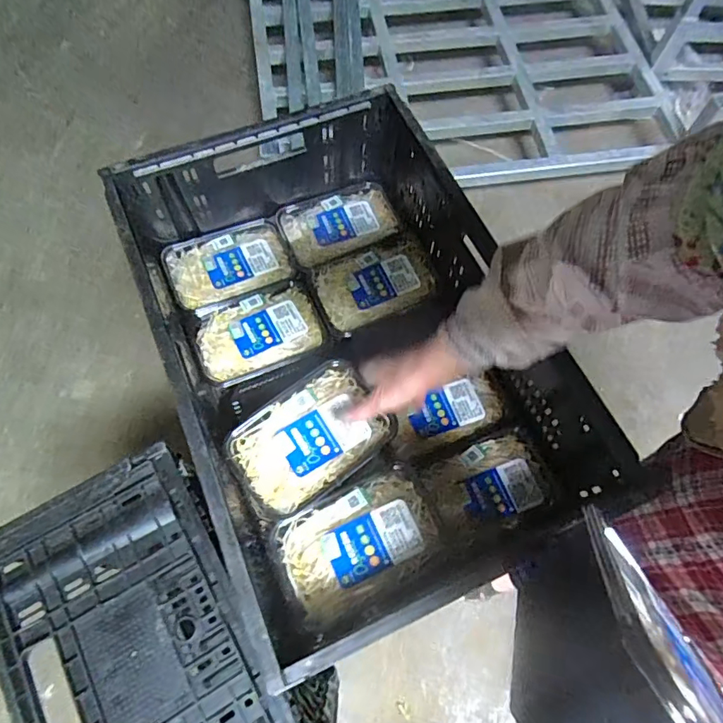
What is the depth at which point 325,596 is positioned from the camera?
1.702 feet

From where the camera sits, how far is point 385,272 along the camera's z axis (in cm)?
73.1

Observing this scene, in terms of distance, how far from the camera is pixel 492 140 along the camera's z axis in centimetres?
153.6

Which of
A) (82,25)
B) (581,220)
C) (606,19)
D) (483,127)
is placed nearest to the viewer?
(581,220)

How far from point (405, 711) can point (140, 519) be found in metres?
0.814

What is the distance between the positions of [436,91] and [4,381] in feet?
4.885

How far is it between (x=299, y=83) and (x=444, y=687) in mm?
1669

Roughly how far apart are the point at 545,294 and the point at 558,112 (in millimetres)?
1344

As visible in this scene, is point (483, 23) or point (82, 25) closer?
point (483, 23)

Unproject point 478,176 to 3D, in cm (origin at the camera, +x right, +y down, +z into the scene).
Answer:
(32.5, -51.1, 137.9)

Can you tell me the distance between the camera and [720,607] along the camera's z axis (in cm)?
50.8

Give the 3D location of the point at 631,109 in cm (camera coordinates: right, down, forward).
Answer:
(79.9, -74.6, 147.6)

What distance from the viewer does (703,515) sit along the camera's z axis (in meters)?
0.490

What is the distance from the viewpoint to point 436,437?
2.113 feet

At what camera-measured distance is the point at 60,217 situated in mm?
1524

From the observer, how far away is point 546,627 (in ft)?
0.709

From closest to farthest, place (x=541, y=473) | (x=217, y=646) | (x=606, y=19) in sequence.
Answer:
1. (x=217, y=646)
2. (x=541, y=473)
3. (x=606, y=19)

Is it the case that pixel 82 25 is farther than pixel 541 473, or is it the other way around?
pixel 82 25

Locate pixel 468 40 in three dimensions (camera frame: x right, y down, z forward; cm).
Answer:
(35.2, -105.3, 164.2)

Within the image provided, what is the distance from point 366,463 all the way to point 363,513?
5.7cm

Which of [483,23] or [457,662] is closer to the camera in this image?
[457,662]

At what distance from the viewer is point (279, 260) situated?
0.765 m

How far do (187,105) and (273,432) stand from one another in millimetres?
1517
